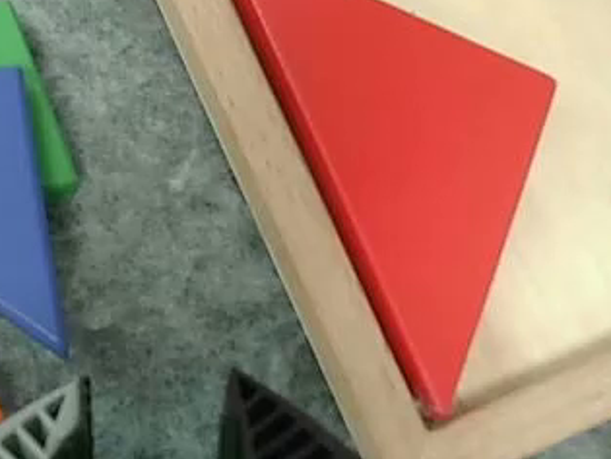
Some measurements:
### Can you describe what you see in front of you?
A red triangular piece lies inside a light wooden tray, resting against one side with a point in the corner. Blue and green pieces lie outside the tray at the left on a mottled grey-green surface. Two ridged gripper fingertips, one pale and one dark, show along the bottom edge.

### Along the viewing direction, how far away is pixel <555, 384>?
Approx. 15.0 centimeters.

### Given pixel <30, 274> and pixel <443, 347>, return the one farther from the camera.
Pixel <443, 347>.

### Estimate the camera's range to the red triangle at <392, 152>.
Approx. 15.4 centimeters.

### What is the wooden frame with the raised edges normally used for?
Holding puzzle pieces

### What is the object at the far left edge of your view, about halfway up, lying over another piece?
A flat blue block

